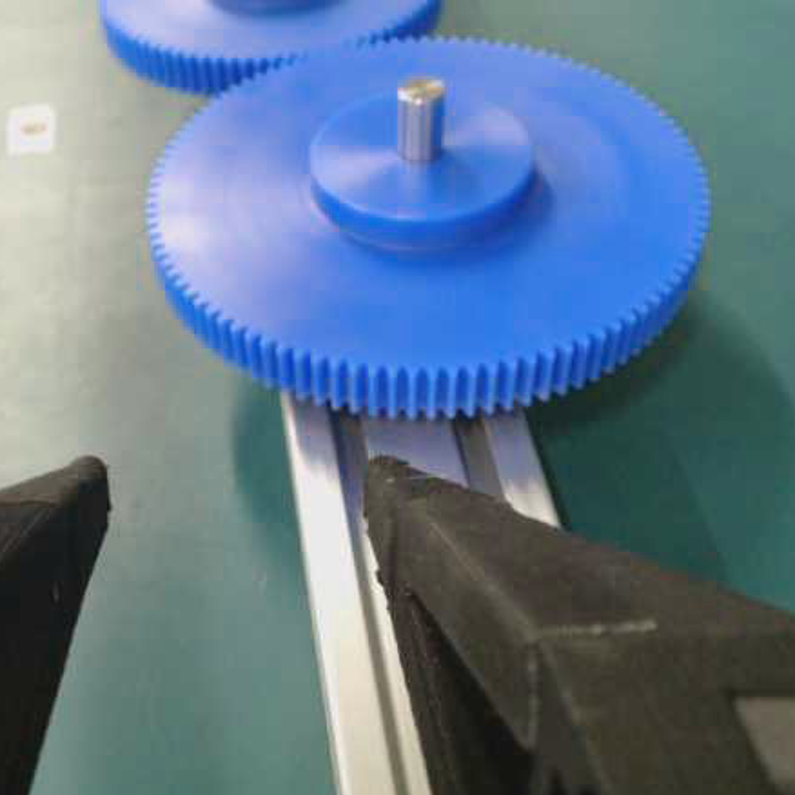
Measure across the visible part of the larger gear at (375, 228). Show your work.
Physical size ≈ 14.6 cm
Endpoints: (149, 228), (706, 228)
Size in the image = 706 − 149 = 557 px
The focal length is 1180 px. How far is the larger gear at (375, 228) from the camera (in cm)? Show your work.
Distance from the camera = focal length × physical size ÷ size in the image = 1180 × 14.6 ÷ 557 = 30.9 cm
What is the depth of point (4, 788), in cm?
11.8
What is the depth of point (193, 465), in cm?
33.5
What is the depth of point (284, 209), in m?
0.322
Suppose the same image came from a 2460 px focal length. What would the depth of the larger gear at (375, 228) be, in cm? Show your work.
Distance from the camera = focal length × physical size ÷ size in the image = 2460 × 14.6 ÷ 557 = 64.5 cm
